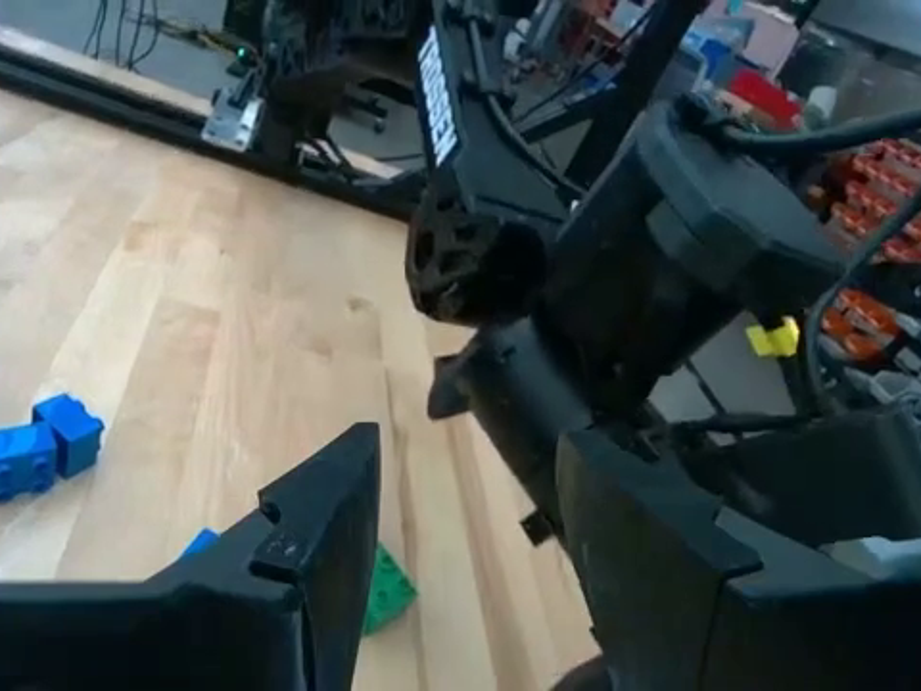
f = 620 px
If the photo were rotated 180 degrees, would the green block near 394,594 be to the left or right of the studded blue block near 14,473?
left

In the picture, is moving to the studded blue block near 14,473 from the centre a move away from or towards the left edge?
towards

